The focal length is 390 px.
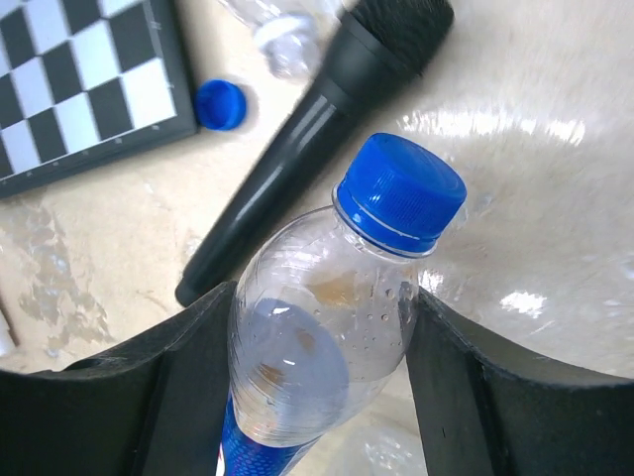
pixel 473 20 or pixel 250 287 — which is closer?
pixel 250 287

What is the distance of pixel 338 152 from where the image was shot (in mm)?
204

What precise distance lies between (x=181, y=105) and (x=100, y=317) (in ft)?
0.71

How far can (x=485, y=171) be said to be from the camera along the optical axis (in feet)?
0.66

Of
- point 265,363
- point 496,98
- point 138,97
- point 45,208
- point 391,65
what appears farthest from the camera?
point 45,208

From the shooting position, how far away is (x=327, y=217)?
0.11 meters

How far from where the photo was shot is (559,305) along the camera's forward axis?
0.654 ft

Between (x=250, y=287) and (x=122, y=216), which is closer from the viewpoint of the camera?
(x=250, y=287)

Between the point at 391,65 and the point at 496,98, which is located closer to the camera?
the point at 391,65

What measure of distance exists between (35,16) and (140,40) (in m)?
0.10

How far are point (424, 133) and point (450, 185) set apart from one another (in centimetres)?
12.3

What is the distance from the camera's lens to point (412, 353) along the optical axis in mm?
130

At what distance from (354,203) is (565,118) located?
0.14m

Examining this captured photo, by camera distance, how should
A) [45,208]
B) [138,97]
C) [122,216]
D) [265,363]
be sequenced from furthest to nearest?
[45,208], [122,216], [138,97], [265,363]

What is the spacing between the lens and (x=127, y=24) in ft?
0.79

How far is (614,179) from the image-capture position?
0.18 metres

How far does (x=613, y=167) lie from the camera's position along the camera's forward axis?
178 millimetres

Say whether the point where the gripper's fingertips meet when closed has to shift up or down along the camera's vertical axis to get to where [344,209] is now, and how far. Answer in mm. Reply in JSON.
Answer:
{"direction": "up", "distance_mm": 27}

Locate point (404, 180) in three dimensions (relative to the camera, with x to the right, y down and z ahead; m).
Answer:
(0.018, -0.014, 0.089)

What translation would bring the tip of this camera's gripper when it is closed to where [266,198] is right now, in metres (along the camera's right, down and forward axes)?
(-0.030, -0.043, 0.066)

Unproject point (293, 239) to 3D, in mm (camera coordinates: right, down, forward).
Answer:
(-9, -1, 113)

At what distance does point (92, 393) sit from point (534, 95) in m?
0.21

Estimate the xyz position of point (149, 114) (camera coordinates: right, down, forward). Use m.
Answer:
(-0.114, -0.084, 0.250)

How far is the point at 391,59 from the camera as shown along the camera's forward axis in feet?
0.55

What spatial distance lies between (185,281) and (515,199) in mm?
204

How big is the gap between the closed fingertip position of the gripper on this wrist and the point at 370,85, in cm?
9.5

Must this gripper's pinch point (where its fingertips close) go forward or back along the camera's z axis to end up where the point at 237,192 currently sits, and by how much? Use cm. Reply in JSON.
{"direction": "forward", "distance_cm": 7.7}
